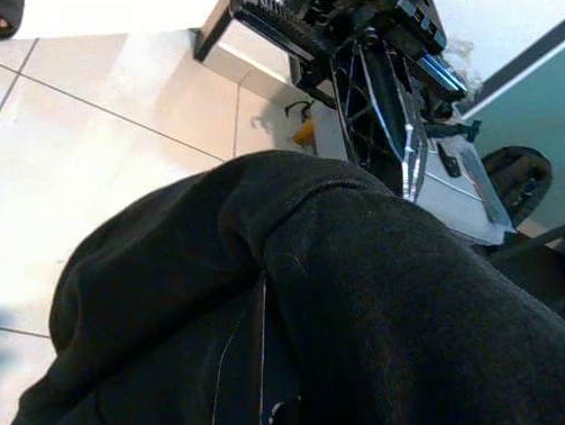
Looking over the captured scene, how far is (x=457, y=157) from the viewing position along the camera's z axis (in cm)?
116.1

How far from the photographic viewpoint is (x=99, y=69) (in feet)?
3.462

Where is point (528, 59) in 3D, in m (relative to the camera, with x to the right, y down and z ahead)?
(0.700, -0.437, 1.273)

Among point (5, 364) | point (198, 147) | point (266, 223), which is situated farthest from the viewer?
point (198, 147)

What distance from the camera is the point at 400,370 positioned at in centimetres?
6.5

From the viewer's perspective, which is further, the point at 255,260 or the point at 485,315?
the point at 255,260

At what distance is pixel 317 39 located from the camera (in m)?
0.173

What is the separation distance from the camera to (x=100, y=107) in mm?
1007

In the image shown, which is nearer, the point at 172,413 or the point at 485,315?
the point at 485,315

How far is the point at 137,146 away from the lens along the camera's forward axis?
1018mm

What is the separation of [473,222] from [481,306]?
1093 mm

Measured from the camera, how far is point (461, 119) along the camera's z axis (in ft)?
4.098

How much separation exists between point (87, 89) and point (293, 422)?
1.091 m

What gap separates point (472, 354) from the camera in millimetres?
63

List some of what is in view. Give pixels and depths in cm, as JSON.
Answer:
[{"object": "cloth", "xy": [366, 316], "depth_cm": 6.9}]

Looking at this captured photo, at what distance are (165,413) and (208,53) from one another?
126.1 cm

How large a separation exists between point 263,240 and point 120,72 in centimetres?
113.4

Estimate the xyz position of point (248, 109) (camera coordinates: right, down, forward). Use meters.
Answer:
(-0.100, -0.303, 1.320)
